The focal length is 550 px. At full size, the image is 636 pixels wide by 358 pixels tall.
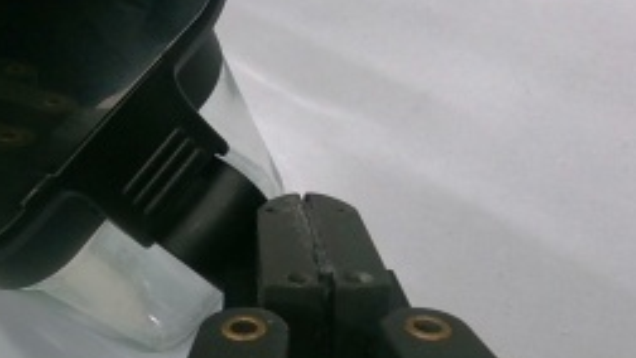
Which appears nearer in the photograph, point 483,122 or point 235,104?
point 483,122

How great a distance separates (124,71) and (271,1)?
0.462 ft

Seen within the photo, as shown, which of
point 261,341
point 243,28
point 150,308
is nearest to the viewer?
point 261,341

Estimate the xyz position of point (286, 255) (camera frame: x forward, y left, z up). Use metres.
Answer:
(0.078, 0.005, -0.011)

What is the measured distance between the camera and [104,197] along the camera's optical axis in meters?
0.089

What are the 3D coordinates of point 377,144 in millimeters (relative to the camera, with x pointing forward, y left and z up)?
(180, -18, 11)

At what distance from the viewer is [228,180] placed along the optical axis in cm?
8.5

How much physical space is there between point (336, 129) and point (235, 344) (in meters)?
0.129

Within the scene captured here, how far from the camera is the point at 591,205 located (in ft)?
0.513

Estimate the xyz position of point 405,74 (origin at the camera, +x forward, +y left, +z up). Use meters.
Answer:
(0.191, -0.028, 0.035)

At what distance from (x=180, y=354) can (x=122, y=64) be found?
0.097m

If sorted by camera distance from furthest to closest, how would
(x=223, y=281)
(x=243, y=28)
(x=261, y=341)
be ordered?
(x=243, y=28) → (x=223, y=281) → (x=261, y=341)

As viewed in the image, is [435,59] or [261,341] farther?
[435,59]

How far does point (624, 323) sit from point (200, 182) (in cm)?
11.2

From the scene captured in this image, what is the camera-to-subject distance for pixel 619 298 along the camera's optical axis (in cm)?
14.3

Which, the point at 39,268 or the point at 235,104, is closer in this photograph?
the point at 39,268

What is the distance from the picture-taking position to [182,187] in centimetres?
9.1

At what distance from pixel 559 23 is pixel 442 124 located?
5.1 cm

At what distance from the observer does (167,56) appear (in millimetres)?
93

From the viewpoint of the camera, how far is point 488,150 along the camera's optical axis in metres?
0.171

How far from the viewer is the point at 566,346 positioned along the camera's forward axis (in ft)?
0.458

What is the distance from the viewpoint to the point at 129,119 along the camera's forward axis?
90 millimetres

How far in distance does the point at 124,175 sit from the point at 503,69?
13.5 cm
